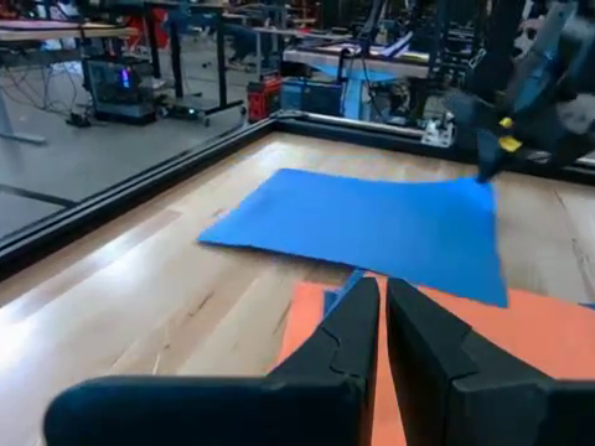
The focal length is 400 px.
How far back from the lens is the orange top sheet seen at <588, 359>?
Roughly 30.6 centimetres
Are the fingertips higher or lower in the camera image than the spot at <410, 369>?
Higher
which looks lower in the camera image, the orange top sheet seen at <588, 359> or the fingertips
The orange top sheet seen at <588, 359>
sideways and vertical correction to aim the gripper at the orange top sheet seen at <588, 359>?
Right 17.9 centimetres / down 14.5 centimetres
